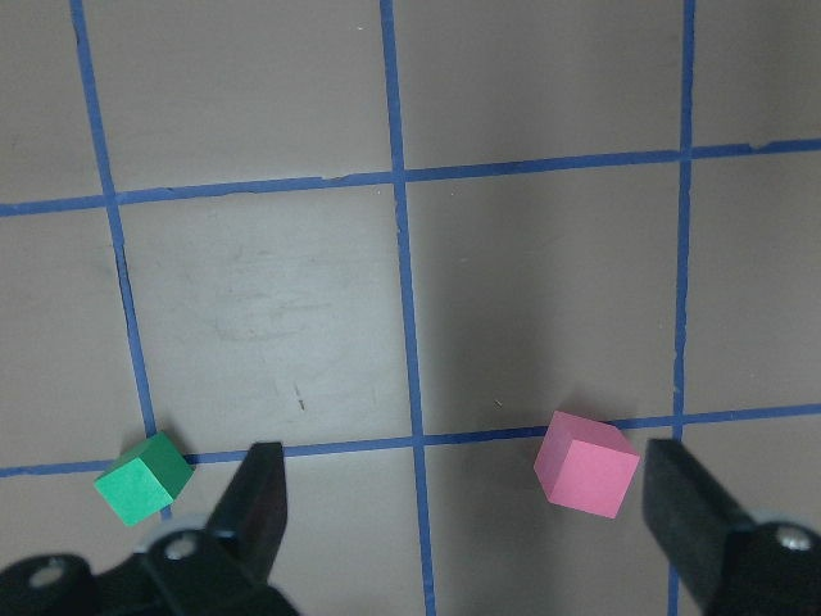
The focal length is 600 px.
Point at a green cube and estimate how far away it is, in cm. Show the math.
Pixel: (149, 475)
Opposite edges: (125, 454), (164, 504)
Apparent size = sqrt((164 - 125)^2 + (504 - 454)^2) = 63 px
Physical size: about 5.4 cm
Depth = focal length * physical size / apparent size = 600 * 5.4 / 63 = 51.4 cm
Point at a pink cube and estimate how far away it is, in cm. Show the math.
Pixel: (585, 465)
Opposite edges: (540, 450), (631, 480)
Apparent size = sqrt((631 - 540)^2 + (480 - 450)^2) = 96 px
Physical size: about 7.8 cm
Depth = focal length * physical size / apparent size = 600 * 7.8 / 96 = 48.8 cm
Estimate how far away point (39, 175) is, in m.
0.485
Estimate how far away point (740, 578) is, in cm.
8.2
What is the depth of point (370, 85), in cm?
47.6
